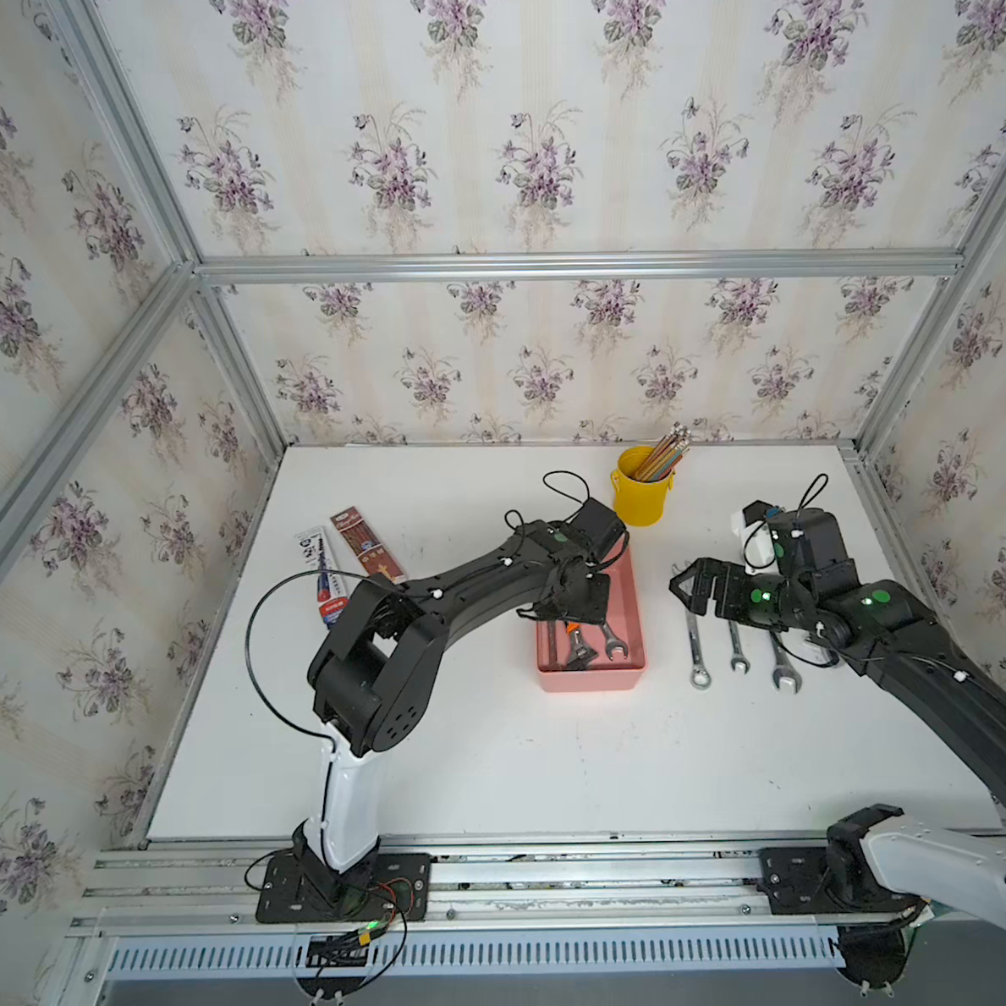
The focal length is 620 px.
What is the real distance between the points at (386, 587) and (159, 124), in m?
0.744
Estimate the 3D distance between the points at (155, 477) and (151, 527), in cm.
7.6
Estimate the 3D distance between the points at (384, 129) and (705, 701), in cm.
91.8
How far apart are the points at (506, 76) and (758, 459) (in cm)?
79.7
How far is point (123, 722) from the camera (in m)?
0.826
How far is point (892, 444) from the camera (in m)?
1.208
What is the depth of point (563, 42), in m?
0.776
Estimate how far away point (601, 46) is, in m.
0.780
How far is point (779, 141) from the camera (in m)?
0.864
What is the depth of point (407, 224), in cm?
93.8
